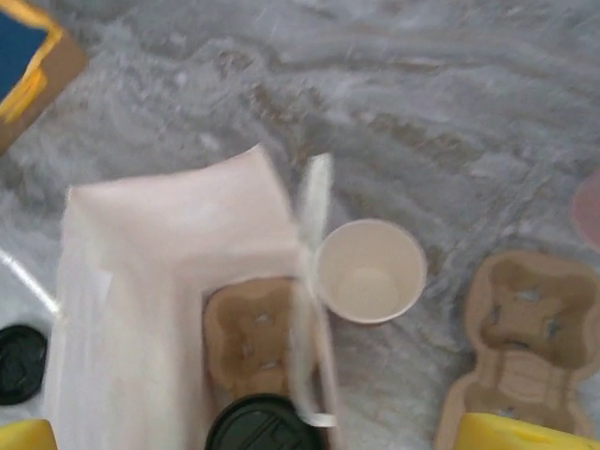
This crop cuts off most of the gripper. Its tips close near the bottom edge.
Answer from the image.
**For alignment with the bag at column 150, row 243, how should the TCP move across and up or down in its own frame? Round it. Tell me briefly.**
The gripper should go 7cm to the left and 6cm down.

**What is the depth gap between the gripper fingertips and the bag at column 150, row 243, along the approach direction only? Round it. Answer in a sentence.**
The remaining forward travel before the fingers are even with the bag at column 150, row 243 is 24cm.

